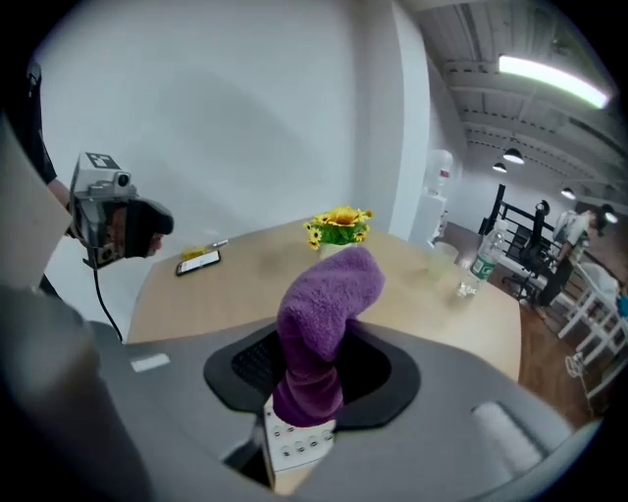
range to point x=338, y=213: 399 millimetres.
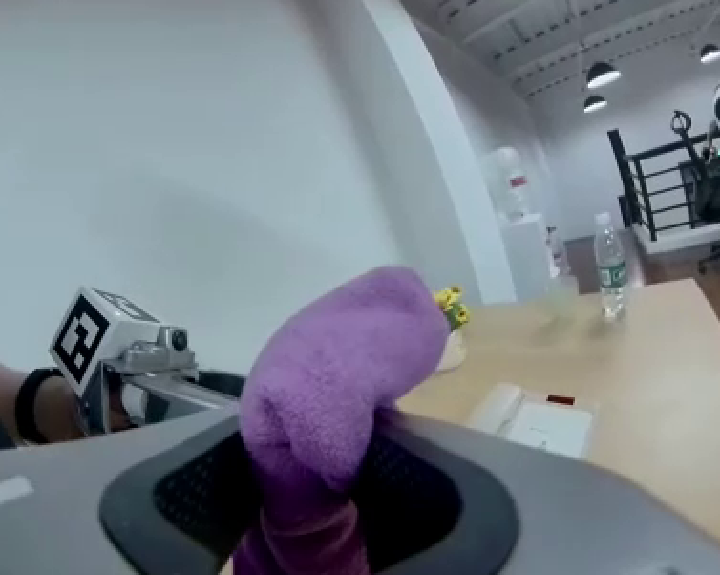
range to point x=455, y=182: 1282 millimetres.
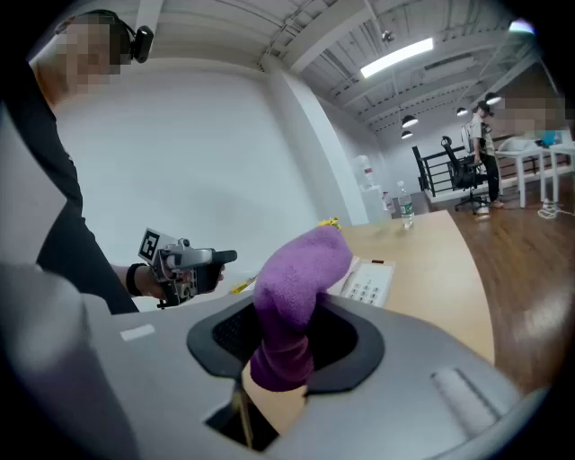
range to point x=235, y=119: 918 millimetres.
